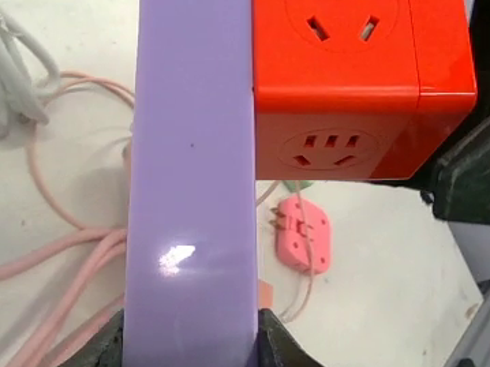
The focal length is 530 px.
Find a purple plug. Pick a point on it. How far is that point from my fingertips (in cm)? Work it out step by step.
Where the fingertips would meet: at (197, 316), depth: about 14.8 cm
Purple plug: at (189, 239), depth: about 12.3 cm
Ahead = object depth - fingertip depth = 12.3 - 14.8 = -2.5 cm
Right of the fingertips: about -0.1 cm
Down from the fingertips: about -2.2 cm
Distance = sqrt(ahead^2 + right^2 + down^2) = sqrt((-2.5)^2 + (-0.1)^2 + (-2.2)^2) = 3.3 cm
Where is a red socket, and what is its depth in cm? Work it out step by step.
Location: (348, 33)
Opposite edges: (253, 53), (471, 53)
Size in pixels = 471 - 253 = 218 px
True size: about 5.6 cm
Distance from the camera = focal length * true size / size in pixels = 530 * 5.6 / 218 = 13.6 cm
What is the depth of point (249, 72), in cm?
13.4
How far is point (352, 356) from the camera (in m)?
0.49
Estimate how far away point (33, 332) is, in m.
0.30
